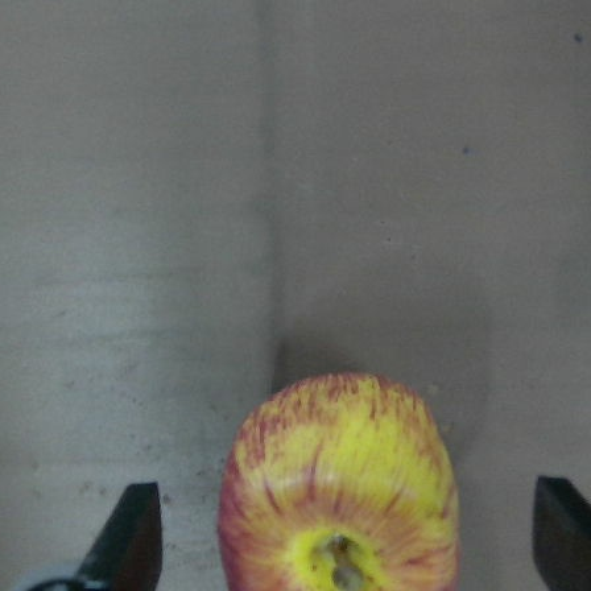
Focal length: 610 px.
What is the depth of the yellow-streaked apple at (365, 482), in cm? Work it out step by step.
Physical size: about 5.7 cm
Edge pixels: (223, 482), (454, 482)
Size in pixels = 454 - 223 = 231 px
Distance from the camera = focal length * physical size / size in pixels = 610 * 5.7 / 231 = 15.1 cm
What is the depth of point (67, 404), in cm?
20.6
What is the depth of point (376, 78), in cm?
19.1
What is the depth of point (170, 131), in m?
0.195
